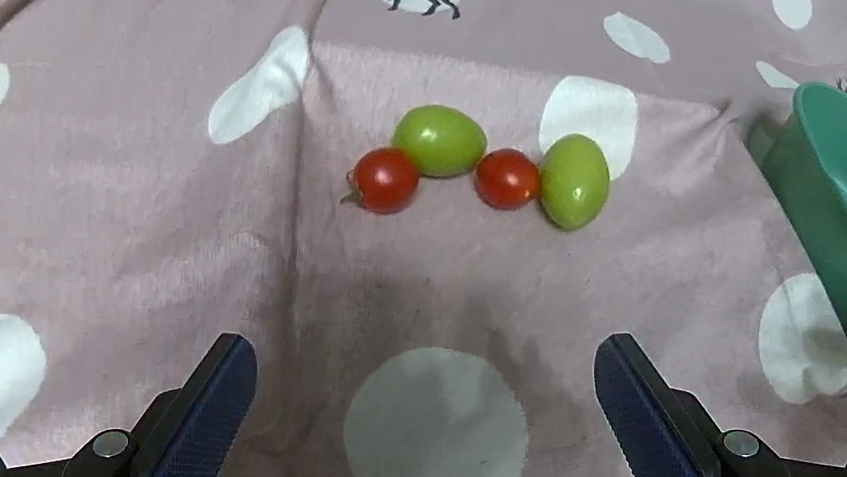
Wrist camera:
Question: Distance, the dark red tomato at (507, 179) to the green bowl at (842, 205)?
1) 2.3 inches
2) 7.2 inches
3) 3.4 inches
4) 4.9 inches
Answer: 2

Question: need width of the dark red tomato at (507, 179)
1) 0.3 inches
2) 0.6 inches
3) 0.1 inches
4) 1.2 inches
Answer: 4

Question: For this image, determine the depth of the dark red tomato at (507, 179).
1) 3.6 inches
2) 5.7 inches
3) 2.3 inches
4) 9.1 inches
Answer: 4

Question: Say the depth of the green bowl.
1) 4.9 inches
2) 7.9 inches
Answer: 2

